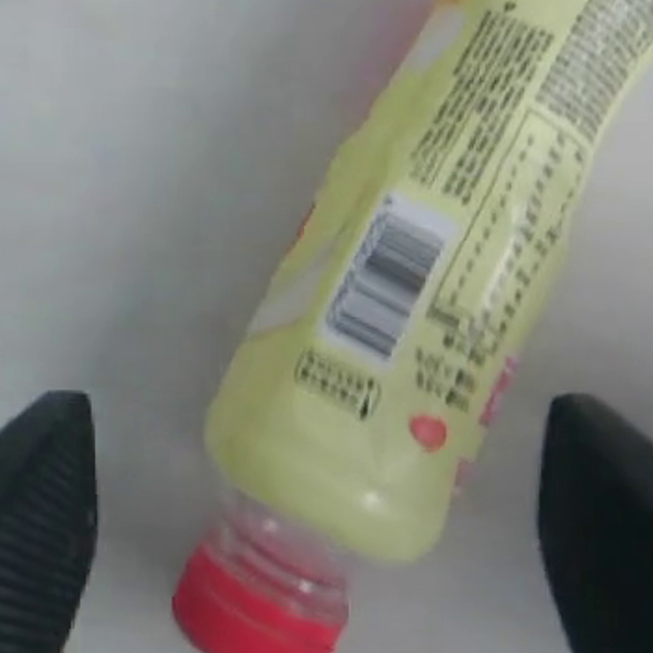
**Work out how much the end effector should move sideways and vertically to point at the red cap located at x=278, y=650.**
The move is 0.009 metres left and 0.094 metres down.

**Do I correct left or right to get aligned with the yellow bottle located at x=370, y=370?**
That's right.

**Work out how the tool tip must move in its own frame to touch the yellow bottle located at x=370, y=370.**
The hand-frame displacement from the fingertips to the yellow bottle located at x=370, y=370 is 0.012 metres right, 0.036 metres down and 0.083 metres forward.

